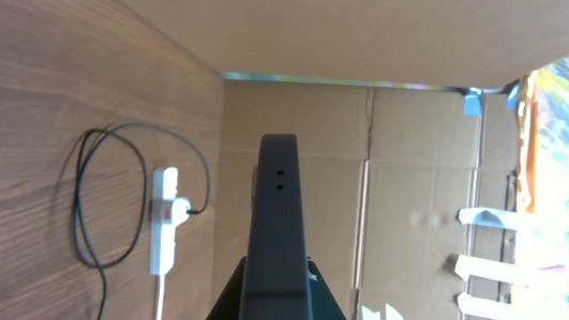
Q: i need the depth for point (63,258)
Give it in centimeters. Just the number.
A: 44.2
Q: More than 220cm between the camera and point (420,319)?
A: No.
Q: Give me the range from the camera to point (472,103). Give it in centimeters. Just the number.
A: 96.2
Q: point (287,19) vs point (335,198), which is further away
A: point (335,198)
